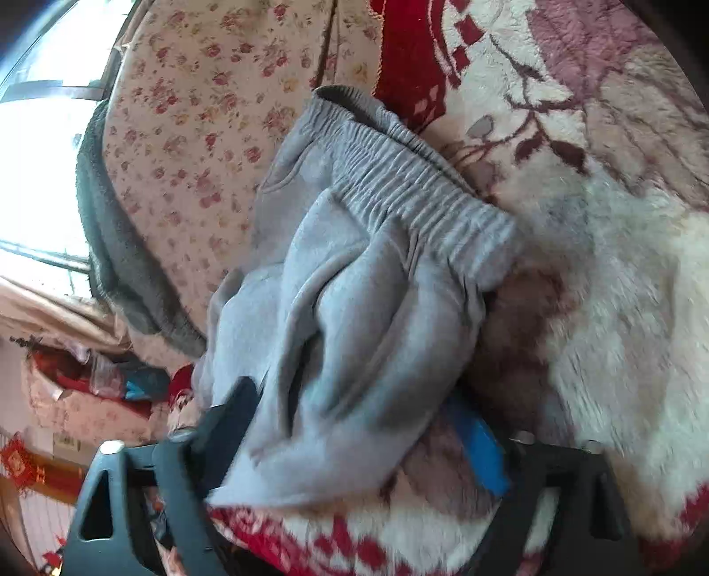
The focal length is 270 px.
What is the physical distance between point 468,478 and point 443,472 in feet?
0.044

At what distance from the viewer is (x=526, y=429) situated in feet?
0.275

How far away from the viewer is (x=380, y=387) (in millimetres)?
102

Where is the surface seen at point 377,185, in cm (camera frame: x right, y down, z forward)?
(1.4, -6.2, 13.1)

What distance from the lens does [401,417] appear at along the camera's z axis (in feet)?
0.347

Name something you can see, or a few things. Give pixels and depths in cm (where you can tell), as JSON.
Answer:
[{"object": "bunched pants", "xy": [355, 337], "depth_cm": 10.3}, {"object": "ribbed waistband", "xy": [412, 190], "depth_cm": 11.9}, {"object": "bright window", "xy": [40, 133]}]

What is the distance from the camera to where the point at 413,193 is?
11.9 centimetres

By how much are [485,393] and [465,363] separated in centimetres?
1.7

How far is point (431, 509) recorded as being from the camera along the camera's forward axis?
0.101m

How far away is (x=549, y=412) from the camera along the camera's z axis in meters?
0.077

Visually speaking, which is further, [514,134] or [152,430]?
[152,430]

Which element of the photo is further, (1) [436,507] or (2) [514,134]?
(2) [514,134]

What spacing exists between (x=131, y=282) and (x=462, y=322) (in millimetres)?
792

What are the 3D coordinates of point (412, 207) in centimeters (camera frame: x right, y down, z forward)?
(2.9, -4.5, 11.8)

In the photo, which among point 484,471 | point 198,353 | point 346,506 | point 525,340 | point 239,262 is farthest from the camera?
point 198,353

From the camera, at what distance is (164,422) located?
1328 mm

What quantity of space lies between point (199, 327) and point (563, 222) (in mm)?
741

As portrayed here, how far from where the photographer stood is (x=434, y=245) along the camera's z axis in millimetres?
110
